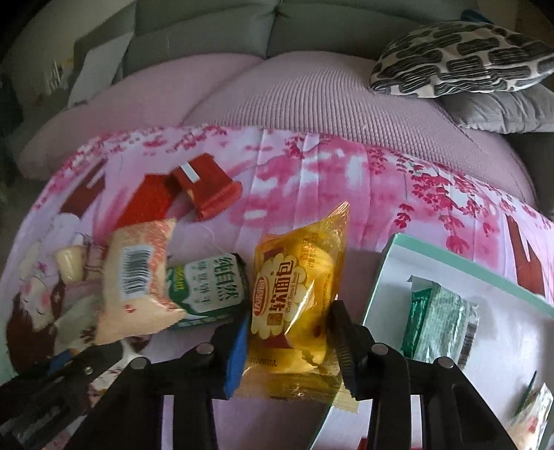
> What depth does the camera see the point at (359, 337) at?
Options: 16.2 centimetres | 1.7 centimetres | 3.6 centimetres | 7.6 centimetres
7.6 centimetres
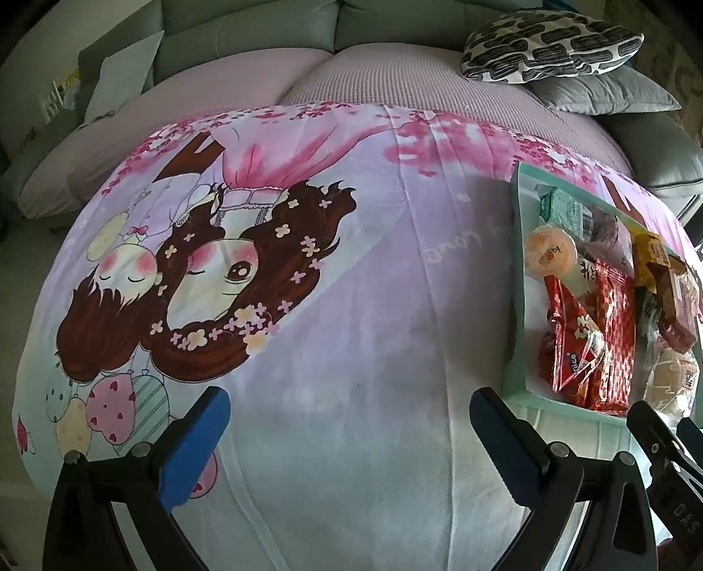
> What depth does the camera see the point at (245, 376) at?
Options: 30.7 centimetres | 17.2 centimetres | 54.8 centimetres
17.2 centimetres
